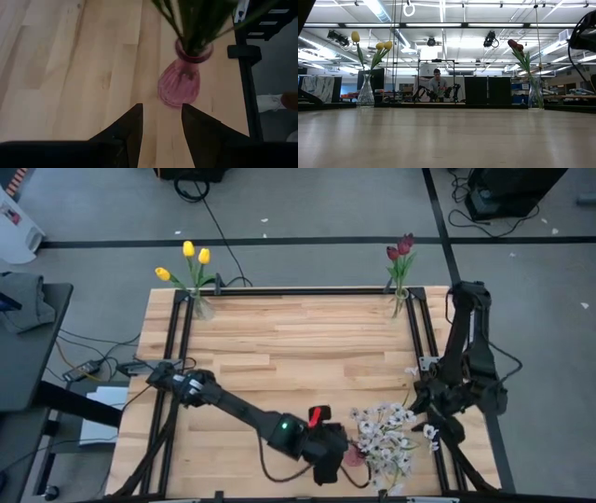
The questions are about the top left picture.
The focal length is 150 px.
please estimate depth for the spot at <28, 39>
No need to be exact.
Depth: 33 cm.
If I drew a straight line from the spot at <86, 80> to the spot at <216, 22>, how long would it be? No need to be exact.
That's roughly 25 cm.
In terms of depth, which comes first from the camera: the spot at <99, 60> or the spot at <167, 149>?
The spot at <167, 149> is closer.
